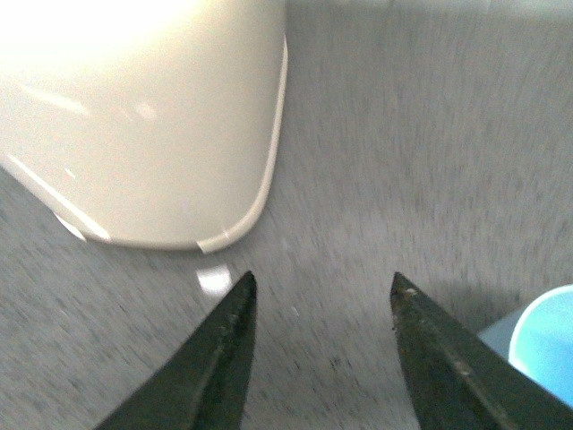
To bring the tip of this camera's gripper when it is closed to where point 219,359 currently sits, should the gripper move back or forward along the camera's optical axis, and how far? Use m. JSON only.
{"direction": "back", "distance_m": 0.033}

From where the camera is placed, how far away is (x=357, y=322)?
0.22 m

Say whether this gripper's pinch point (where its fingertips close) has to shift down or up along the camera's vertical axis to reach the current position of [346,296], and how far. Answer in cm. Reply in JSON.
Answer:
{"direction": "down", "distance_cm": 2.6}

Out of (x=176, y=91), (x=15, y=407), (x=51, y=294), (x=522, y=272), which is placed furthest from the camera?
(x=522, y=272)

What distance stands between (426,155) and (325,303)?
0.15 metres

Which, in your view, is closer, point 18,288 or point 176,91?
point 176,91

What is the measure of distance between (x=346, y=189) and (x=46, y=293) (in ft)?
0.68

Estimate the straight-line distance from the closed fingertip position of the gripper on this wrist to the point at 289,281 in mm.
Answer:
127

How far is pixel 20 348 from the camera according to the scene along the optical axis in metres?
0.20

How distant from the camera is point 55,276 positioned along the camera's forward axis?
22.1 centimetres

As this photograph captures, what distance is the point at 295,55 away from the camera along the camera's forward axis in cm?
33.1

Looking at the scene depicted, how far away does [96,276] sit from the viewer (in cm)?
22.2

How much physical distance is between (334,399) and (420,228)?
12.6cm

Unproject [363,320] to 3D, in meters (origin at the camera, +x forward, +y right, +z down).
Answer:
(0.218, 0.047, 0.061)

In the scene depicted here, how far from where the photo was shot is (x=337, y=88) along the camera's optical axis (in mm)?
313

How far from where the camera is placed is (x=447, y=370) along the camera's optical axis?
0.233ft

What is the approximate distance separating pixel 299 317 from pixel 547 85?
31.8 centimetres

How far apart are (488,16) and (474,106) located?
0.456ft

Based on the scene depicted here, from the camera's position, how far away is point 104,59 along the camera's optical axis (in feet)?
0.33

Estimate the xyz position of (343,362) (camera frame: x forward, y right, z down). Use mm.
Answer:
(206, 33, 82)

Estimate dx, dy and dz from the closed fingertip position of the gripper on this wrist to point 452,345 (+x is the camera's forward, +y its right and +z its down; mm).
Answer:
(-30, 25, 4)

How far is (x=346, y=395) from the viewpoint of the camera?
198mm

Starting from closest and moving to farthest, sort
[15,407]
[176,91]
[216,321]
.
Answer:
[216,321]
[176,91]
[15,407]

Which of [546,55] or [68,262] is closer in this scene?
[68,262]

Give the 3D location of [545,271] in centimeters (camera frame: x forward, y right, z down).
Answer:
(23.8, 17.5, 3.5)

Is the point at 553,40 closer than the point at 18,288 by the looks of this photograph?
No

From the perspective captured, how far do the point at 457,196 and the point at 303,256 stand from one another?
0.414 feet
